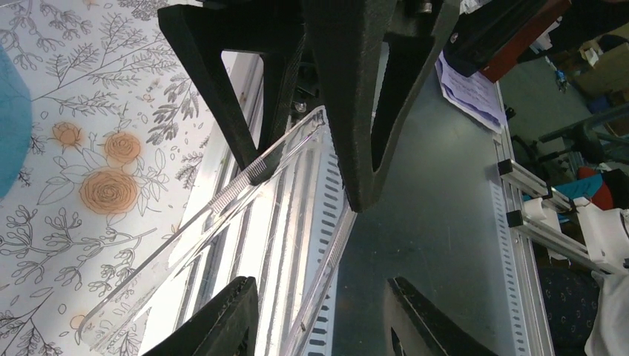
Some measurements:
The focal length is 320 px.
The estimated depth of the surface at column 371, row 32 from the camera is 8 cm.
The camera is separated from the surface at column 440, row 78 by 65 cm.
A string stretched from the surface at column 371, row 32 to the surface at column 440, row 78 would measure 64 cm.
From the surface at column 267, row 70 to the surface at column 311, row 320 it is 25 cm.
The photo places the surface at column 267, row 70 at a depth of 16 cm.
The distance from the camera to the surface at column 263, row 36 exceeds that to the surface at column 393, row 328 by 6 cm.
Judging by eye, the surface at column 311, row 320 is 31 cm from the camera.
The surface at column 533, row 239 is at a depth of 64 cm.
